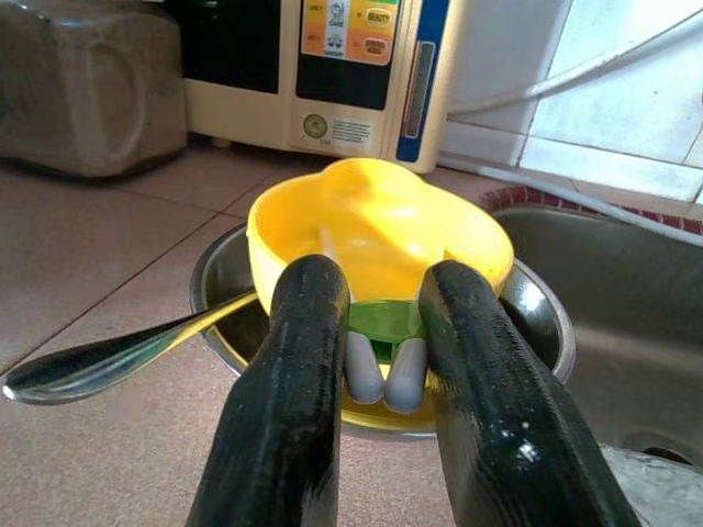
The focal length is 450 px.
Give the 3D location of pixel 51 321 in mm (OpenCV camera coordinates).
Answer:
(-133, 27, 192)

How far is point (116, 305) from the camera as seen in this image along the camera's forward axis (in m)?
0.20

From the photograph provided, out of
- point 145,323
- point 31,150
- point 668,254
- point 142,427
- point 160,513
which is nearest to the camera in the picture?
point 160,513

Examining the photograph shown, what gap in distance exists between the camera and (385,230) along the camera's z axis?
0.742 feet

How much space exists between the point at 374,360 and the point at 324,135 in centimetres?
29.1

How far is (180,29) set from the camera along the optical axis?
33.7 cm

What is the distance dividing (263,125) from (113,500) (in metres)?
0.29

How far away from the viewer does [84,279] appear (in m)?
0.22

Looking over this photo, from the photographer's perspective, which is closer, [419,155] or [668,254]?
[419,155]

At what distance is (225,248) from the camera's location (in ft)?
0.66

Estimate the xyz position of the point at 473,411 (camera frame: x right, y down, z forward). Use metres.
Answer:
(0.017, 0.021, 0.062)

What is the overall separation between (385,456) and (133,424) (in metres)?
0.09

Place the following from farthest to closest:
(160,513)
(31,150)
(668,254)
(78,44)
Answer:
(668,254) → (31,150) → (78,44) → (160,513)

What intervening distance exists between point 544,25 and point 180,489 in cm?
48.5

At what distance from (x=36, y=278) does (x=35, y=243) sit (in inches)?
1.42

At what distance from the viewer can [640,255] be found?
42.0 cm

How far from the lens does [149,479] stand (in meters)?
0.14

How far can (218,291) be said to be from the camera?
0.603ft

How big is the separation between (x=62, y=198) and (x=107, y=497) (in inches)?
8.86

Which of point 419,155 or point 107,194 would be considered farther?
point 419,155

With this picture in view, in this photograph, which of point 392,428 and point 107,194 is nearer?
point 392,428

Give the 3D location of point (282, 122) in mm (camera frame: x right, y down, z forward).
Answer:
(-58, -110, 354)

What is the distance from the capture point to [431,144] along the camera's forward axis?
0.35 meters
